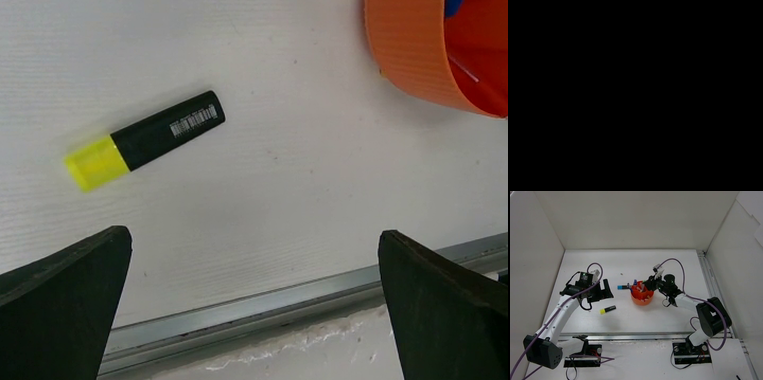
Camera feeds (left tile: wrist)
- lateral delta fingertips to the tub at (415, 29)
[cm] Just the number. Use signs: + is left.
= -9.6
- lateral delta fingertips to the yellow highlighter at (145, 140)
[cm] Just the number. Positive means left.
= +7.2
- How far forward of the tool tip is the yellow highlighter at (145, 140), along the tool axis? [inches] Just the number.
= 4.3
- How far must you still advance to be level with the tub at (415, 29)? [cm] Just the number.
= 15.8
